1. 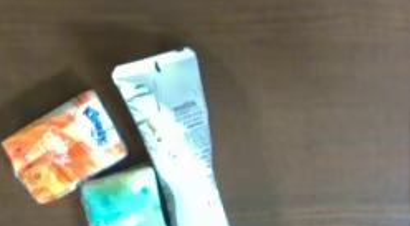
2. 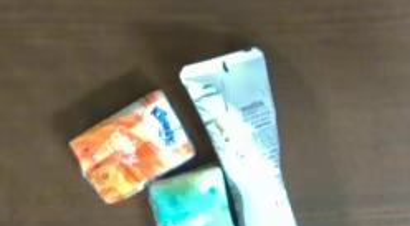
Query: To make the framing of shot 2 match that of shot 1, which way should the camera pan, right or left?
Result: right
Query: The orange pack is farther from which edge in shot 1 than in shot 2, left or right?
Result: right
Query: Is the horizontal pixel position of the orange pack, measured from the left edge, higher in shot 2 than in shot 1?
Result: yes
